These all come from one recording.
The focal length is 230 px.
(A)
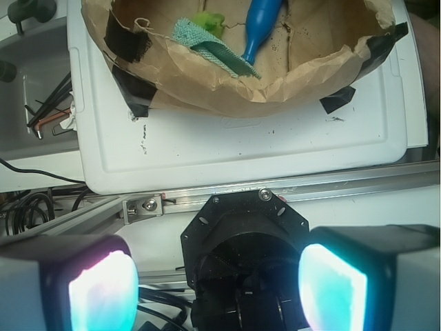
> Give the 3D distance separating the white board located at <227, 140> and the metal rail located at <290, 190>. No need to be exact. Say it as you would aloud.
ninety-eight millimetres
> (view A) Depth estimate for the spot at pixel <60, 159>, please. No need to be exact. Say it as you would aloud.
three hundred twenty-six millimetres
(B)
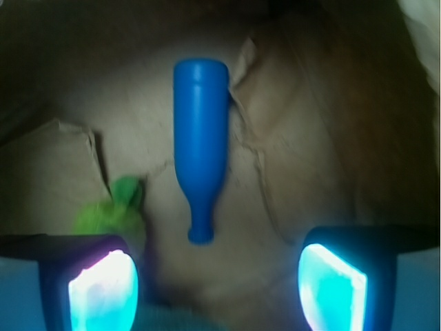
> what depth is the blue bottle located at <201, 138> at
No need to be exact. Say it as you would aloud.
one hundred thirty-three millimetres
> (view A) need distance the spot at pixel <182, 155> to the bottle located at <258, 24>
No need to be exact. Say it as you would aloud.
one hundred eighty-nine millimetres
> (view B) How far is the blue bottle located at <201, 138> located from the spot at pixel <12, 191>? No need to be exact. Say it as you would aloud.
one hundred fifty millimetres
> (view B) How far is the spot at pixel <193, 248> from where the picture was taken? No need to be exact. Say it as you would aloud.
one hundred fifty-nine millimetres
